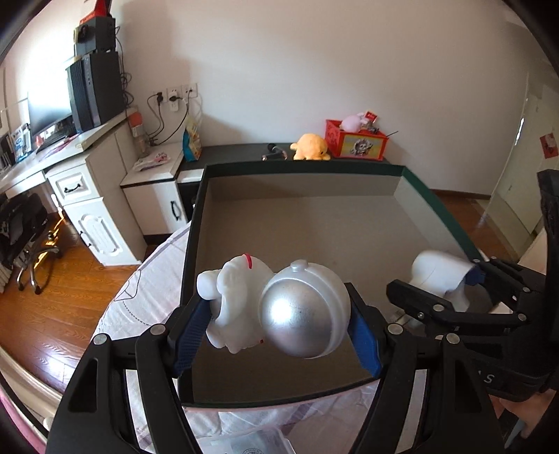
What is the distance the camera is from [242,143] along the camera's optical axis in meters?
1.180

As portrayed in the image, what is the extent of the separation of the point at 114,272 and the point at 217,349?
3.922 feet

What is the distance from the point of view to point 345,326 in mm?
81

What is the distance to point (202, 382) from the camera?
0.400 feet

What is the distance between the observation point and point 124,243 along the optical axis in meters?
0.878

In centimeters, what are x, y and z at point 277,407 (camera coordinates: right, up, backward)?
(0.2, -9.7, -8.8)

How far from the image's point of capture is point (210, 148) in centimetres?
112.0

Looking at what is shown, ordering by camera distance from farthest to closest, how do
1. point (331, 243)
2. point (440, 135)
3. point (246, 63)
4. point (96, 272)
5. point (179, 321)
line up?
point (440, 135) → point (96, 272) → point (246, 63) → point (331, 243) → point (179, 321)

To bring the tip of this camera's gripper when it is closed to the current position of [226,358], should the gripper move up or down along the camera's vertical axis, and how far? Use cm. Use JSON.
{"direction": "down", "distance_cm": 6.3}

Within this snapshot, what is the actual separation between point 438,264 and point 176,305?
22.1 centimetres

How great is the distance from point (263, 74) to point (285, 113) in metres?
0.262

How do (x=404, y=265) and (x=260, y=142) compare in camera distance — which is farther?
(x=260, y=142)

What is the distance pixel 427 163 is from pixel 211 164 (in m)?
1.888

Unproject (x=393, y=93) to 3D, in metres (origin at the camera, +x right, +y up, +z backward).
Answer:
(0.765, 0.880, -1.021)

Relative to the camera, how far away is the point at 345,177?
27.0 cm

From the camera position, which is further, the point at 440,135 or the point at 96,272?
the point at 440,135

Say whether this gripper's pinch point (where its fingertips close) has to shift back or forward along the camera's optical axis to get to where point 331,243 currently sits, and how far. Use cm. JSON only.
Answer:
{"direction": "forward", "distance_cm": 9.8}

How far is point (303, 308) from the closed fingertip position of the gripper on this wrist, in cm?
5.0

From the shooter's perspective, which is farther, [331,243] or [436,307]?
[331,243]

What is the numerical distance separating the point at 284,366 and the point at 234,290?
0.302 ft

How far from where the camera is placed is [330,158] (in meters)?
1.048

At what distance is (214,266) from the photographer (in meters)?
0.196

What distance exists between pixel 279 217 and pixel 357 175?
123mm

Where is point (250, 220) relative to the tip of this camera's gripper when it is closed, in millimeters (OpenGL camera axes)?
(-27, 45, -115)

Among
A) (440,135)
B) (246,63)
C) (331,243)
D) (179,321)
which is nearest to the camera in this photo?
(179,321)

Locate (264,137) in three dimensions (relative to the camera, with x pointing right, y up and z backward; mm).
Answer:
(-57, 538, -1175)

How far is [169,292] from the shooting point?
17.9 cm
